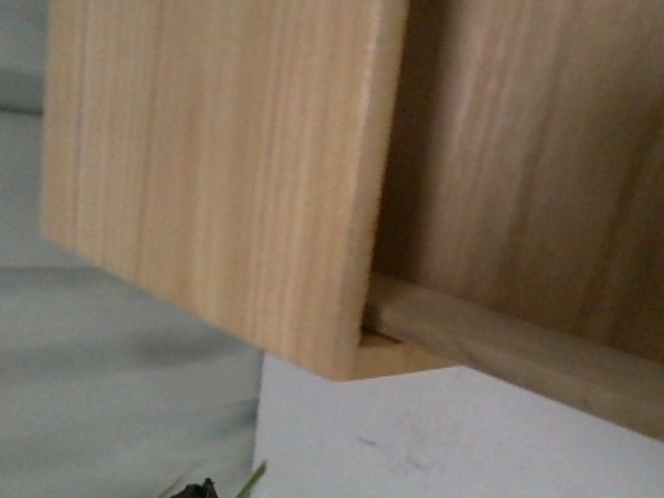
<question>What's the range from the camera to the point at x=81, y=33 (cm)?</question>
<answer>Depth: 36.1cm.</answer>
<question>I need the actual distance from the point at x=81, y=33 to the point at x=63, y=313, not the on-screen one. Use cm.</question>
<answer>Just about 20.3cm.</answer>
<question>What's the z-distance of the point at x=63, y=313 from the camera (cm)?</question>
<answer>It's 49.1cm away.</answer>
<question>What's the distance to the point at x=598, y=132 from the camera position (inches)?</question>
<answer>Roughly 9.5in from the viewpoint.</answer>
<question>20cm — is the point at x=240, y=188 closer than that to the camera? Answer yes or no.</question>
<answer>No.</answer>
